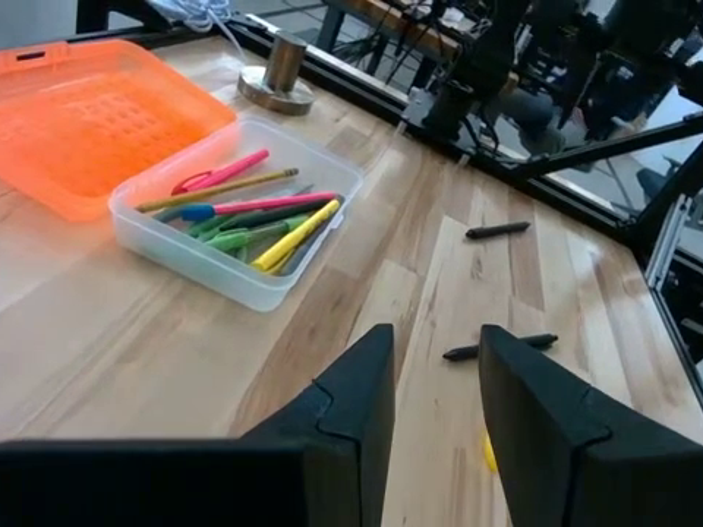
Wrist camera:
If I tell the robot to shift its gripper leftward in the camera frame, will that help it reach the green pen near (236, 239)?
yes
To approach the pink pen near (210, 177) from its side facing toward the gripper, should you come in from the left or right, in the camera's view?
right
